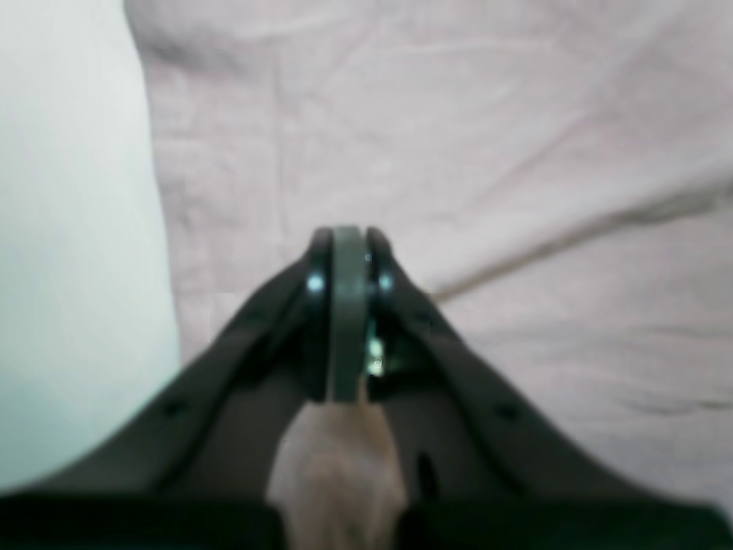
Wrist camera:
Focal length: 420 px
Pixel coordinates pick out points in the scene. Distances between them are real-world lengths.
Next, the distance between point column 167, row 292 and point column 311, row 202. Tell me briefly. About 8.1 centimeters, straight-line.
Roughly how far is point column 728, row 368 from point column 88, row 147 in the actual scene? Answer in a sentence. That's roughly 32.8 centimeters.
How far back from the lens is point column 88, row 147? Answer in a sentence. It's 18.4 centimeters away.
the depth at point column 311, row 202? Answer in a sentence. It's roughly 19.4 centimeters from the lens.
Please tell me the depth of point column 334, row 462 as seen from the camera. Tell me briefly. Around 20.5 centimeters.
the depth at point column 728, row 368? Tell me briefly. Close to 21.5 centimeters.
